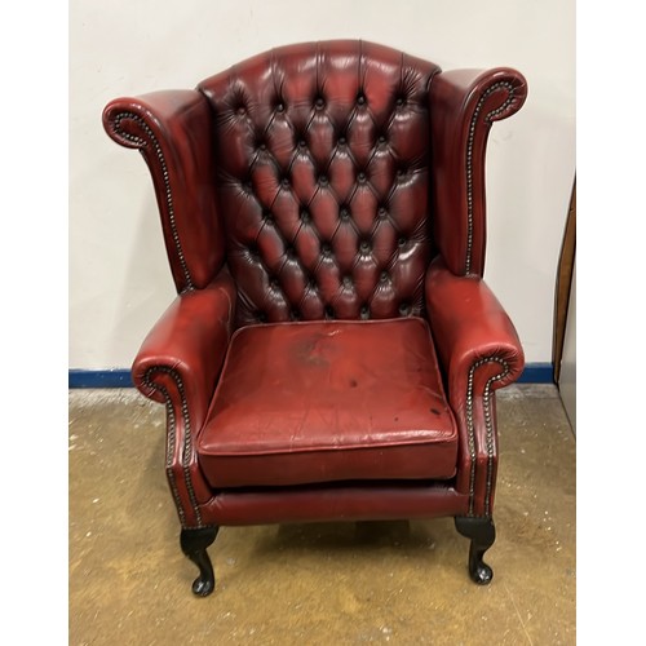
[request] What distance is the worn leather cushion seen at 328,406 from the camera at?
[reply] The depth is 1.87 m.
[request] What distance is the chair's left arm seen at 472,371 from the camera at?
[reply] The depth is 1.82 m.
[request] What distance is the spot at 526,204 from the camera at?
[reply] The depth is 2.44 m.
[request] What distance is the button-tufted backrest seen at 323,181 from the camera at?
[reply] The depth is 2.19 m.
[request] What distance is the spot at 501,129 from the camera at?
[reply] The depth is 2.36 m.
